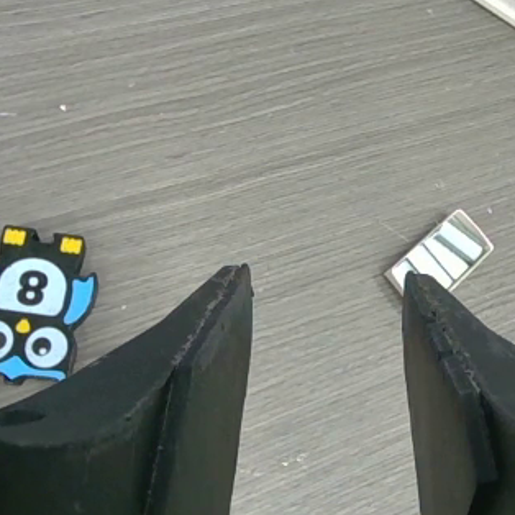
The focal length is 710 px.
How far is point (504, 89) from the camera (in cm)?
43.9
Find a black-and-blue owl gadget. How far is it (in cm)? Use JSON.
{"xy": [30, 289], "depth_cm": 31.5}
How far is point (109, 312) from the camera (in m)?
0.339
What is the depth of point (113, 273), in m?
0.345
